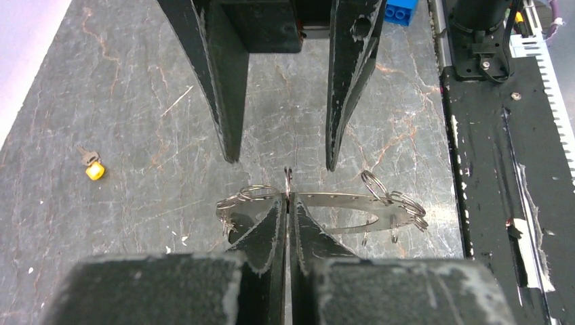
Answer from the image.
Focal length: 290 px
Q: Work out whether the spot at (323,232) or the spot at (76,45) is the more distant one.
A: The spot at (76,45)
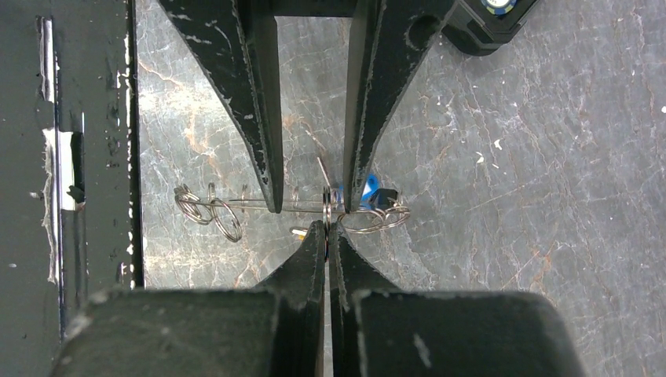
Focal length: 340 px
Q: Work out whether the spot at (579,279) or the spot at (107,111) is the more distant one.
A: The spot at (579,279)
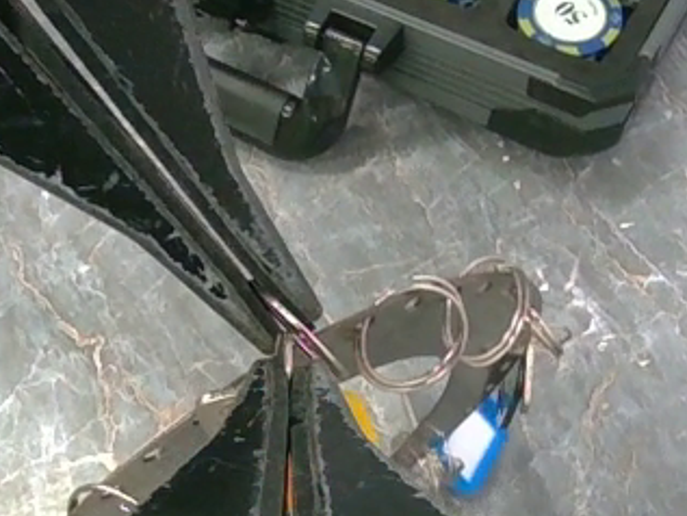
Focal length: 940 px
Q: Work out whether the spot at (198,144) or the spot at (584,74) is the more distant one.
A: The spot at (584,74)
